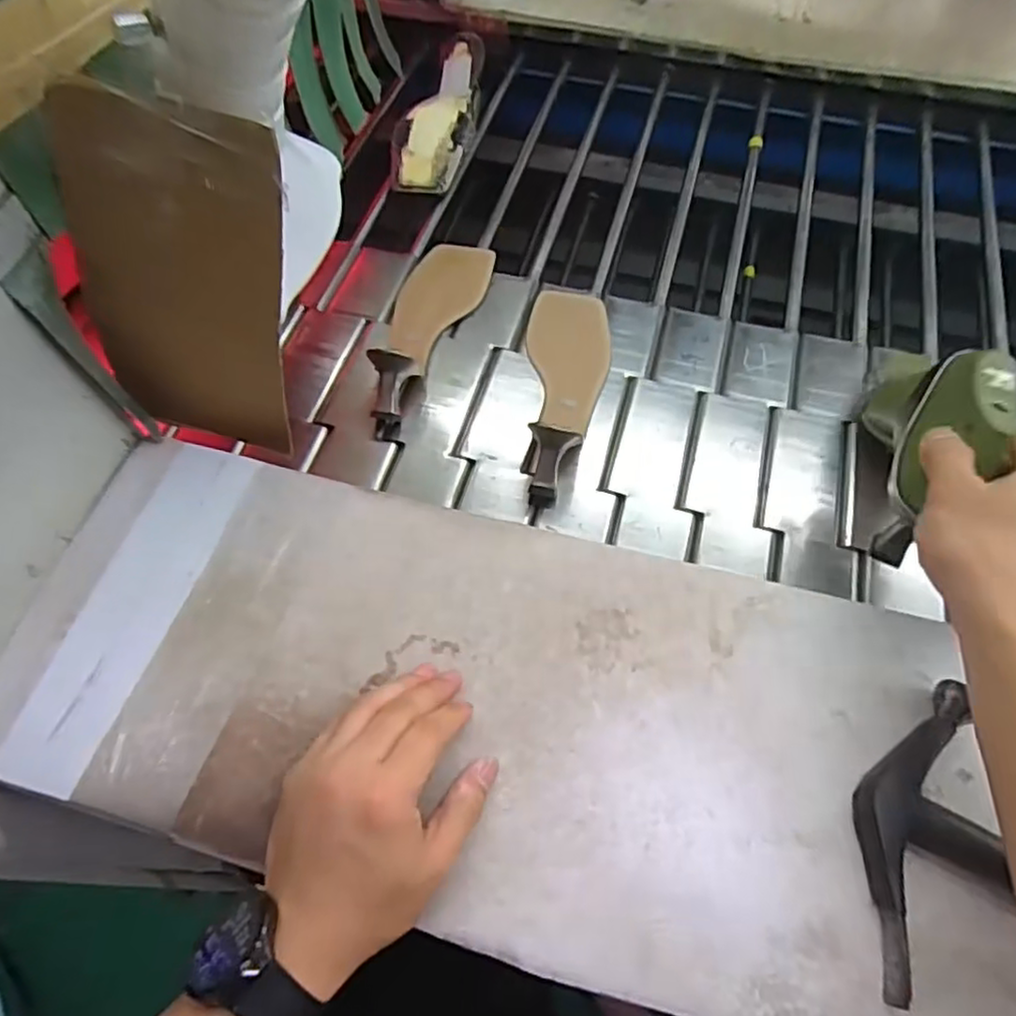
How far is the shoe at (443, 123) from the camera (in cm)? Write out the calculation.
Edges: (474, 32), (403, 191)
Real size across the view ~ 19.6 cm
Size in the image = sqrt((474 - 403)**2 + (191 - 32)**2) = 174 px
Focal length ~ 670 px
Distance = focal length * real size / size in the image = 670 * 19.6 / 174 = 75.5 cm
